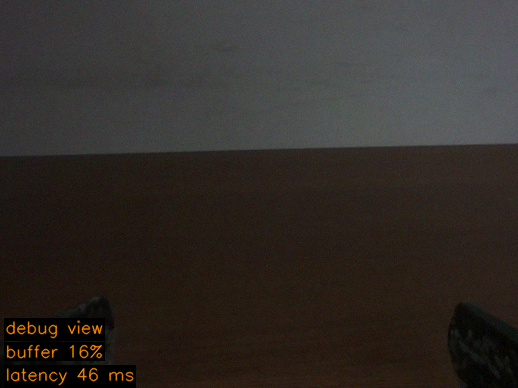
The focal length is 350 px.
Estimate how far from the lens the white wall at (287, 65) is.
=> approx. 55.8 cm
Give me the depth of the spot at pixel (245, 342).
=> approx. 28.7 cm
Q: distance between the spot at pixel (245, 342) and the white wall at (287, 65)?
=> approx. 42.8 cm
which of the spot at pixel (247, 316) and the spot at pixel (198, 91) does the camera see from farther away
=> the spot at pixel (198, 91)
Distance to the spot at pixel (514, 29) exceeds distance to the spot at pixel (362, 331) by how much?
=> approx. 23.1 cm
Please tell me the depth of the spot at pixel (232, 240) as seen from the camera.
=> approx. 40.7 cm
